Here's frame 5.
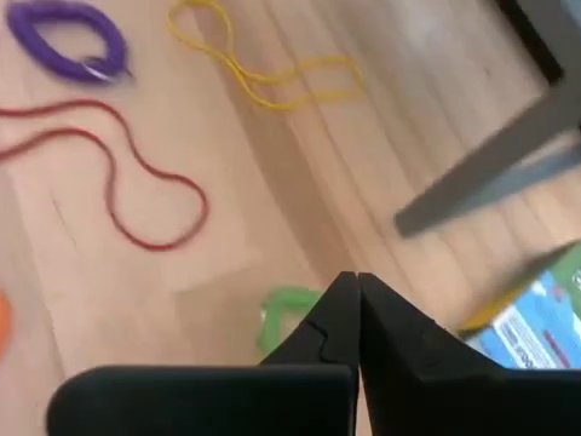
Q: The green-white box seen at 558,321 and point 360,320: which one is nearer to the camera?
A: Point 360,320
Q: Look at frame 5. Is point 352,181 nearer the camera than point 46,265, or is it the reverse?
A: Point 46,265
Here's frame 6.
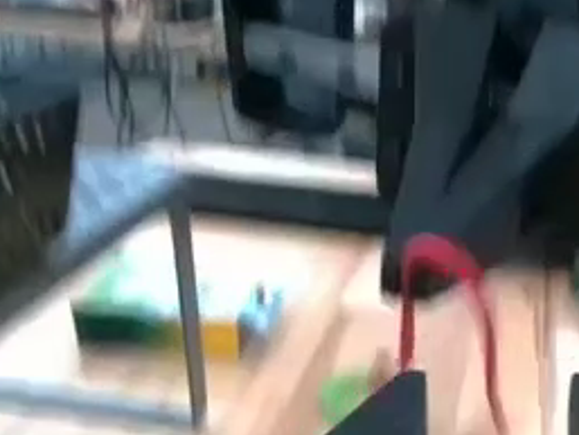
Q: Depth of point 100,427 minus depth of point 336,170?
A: -34.3 centimetres
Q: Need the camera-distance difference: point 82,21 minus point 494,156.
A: 185.3 centimetres
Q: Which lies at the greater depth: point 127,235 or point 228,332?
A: Point 228,332
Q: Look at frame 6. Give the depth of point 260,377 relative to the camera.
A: 42.2 centimetres
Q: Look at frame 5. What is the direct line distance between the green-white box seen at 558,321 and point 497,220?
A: 7.4 centimetres
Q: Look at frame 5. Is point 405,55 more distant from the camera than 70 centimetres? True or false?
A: False
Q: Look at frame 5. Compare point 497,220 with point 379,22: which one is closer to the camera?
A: Point 497,220
